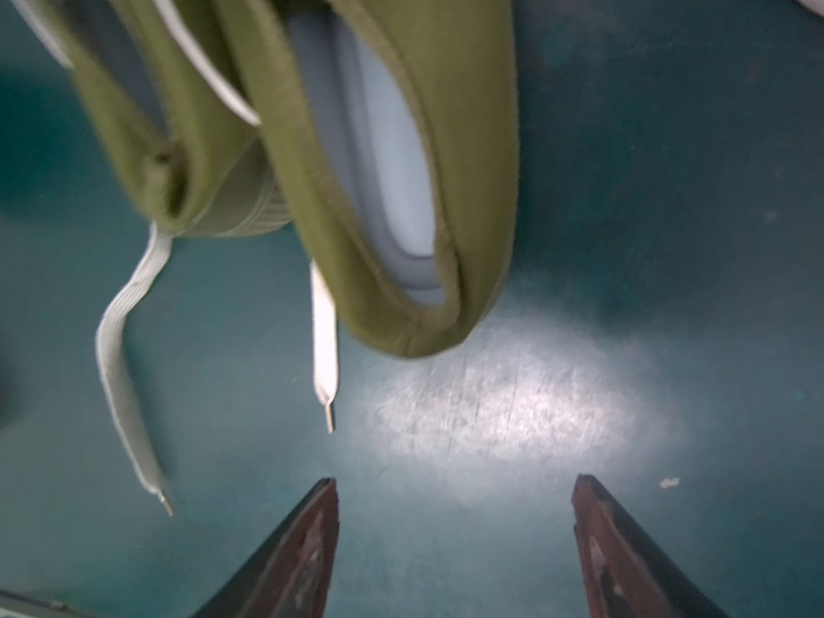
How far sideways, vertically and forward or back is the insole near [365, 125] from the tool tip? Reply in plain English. 0.027 metres to the left, 0.086 metres up and 0.063 metres forward, gripper frame.
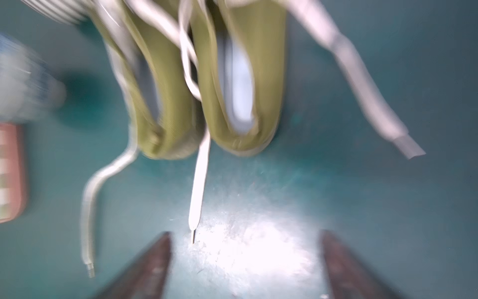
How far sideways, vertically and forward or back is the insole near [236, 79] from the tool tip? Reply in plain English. 0.007 metres to the left, 0.068 metres up and 0.129 metres forward, gripper frame.
